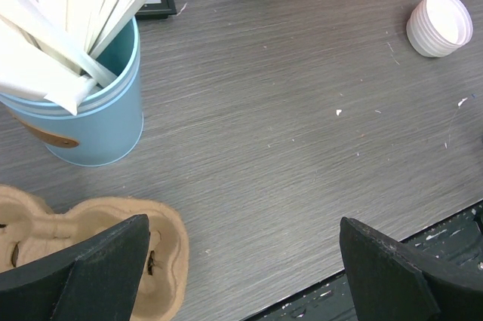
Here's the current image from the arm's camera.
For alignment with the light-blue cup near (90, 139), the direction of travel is left.
